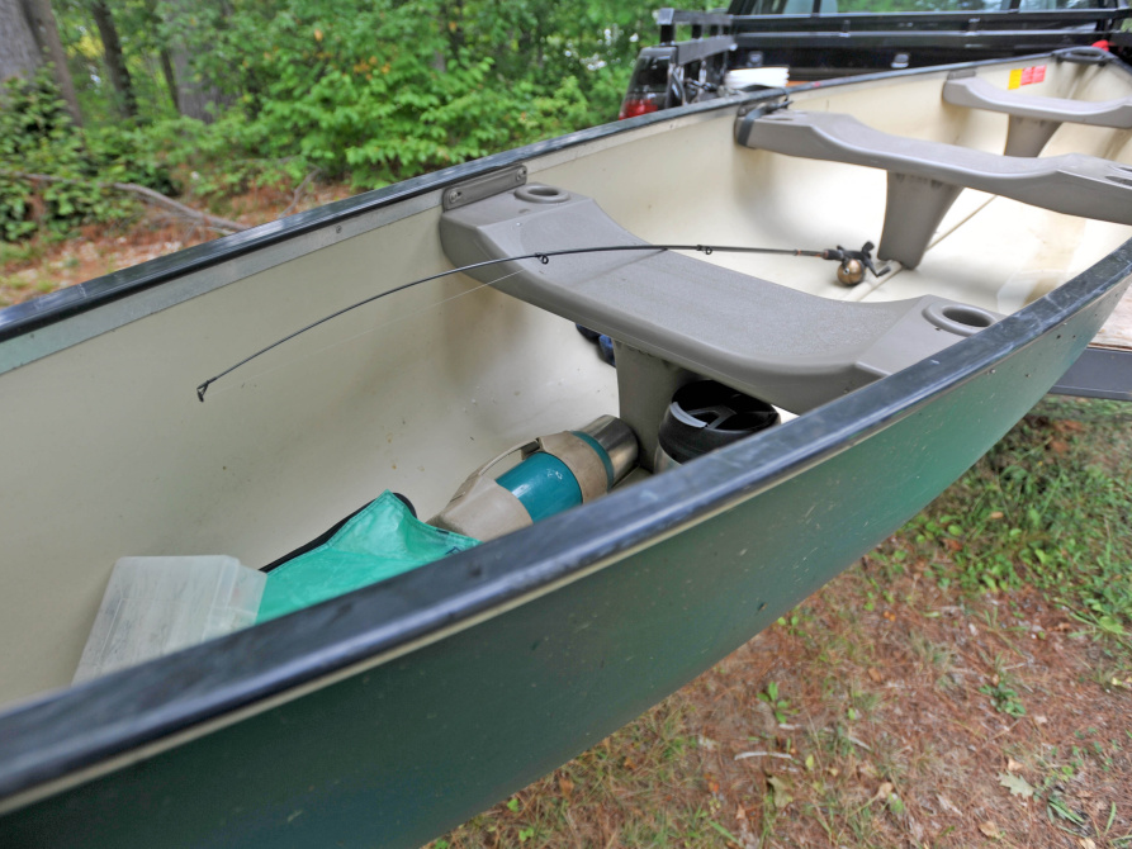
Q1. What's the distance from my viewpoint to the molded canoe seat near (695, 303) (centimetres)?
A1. 119.9 centimetres

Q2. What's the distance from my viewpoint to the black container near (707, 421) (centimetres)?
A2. 127.6 centimetres

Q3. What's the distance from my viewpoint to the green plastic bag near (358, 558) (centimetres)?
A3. 107.7 centimetres

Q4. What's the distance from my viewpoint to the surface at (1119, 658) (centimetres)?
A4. 137.2 centimetres

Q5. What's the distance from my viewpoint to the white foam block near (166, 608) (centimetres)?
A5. 99.9 centimetres

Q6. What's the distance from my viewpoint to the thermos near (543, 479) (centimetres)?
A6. 126.9 centimetres

